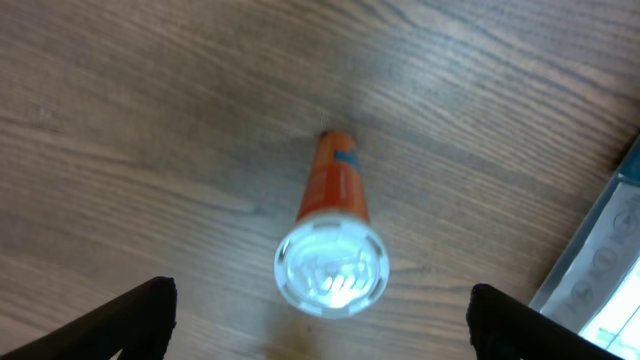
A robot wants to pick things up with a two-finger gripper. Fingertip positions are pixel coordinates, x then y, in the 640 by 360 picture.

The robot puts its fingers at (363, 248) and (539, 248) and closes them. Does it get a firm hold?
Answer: No

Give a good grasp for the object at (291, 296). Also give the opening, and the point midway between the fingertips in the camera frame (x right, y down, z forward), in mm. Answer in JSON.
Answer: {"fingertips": [[258, 220], [408, 228]], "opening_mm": 56, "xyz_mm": [4, 16, 121]}

